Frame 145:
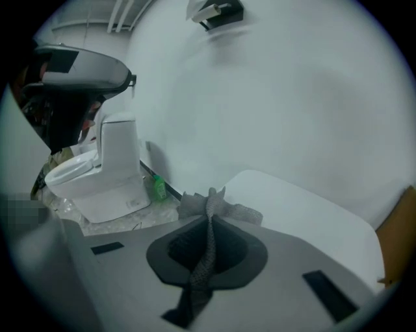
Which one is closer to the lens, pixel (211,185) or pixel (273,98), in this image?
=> pixel (273,98)
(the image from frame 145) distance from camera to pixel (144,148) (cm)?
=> 92.1 centimetres
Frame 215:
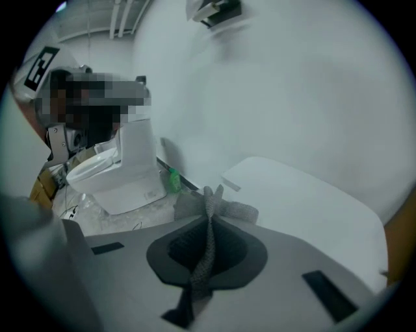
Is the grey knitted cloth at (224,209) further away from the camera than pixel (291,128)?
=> no
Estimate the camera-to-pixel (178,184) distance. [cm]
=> 82.3 centimetres
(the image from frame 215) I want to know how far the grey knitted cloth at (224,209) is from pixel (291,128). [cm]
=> 29.7 centimetres
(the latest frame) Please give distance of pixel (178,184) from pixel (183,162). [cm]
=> 19.6 centimetres
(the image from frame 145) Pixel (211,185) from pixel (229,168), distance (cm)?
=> 13.9 centimetres
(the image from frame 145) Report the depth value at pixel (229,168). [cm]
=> 38.9 centimetres
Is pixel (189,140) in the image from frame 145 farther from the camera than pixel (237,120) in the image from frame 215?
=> yes
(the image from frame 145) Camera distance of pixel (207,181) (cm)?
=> 48.7 centimetres
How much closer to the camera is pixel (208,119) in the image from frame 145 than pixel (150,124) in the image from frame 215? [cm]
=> 13.1 centimetres
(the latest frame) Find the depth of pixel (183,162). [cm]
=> 77.7 centimetres
